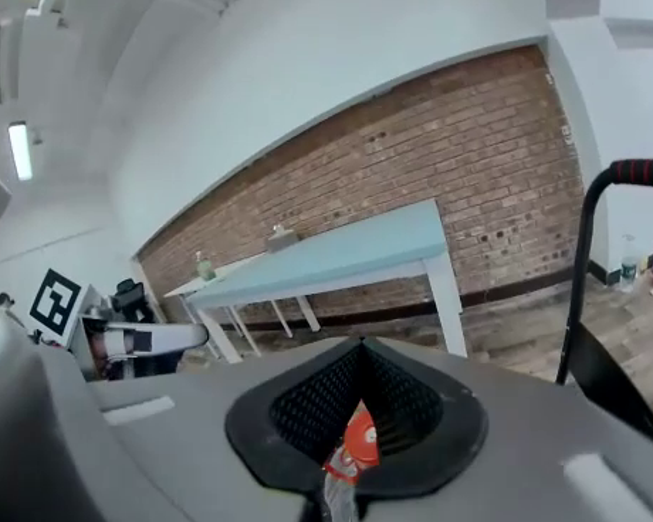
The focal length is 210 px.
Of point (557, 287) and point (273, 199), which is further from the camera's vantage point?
point (273, 199)

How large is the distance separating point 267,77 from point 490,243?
1.605 metres

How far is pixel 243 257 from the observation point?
5.878 feet

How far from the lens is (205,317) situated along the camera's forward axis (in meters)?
0.983

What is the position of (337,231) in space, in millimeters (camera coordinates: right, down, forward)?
(55, -155, 1137)

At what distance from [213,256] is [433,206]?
1.939 m

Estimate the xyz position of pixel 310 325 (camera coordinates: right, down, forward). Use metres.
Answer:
(-0.129, 0.491, 1.634)

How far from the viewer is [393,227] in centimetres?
69.8

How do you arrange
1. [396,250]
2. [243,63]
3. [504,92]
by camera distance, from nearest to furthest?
[396,250] < [504,92] < [243,63]

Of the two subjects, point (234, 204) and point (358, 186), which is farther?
point (234, 204)

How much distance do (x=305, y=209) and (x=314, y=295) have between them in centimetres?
63.0

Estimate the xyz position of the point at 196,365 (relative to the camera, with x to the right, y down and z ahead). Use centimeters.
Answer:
(-122.4, 98.4, 184.0)

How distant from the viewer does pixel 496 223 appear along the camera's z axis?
895 millimetres

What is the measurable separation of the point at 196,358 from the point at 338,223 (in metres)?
1.941

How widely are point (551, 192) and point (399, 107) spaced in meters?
0.931

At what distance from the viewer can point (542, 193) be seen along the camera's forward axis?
727 mm

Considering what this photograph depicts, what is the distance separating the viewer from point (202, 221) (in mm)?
1893

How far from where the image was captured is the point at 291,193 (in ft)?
4.460

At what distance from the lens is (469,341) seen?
90.3 cm

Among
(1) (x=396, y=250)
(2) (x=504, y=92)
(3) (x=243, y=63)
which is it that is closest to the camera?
(1) (x=396, y=250)

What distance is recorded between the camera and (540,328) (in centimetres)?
70.6

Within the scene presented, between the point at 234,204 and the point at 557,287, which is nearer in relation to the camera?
the point at 557,287

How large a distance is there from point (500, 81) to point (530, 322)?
122.7 cm
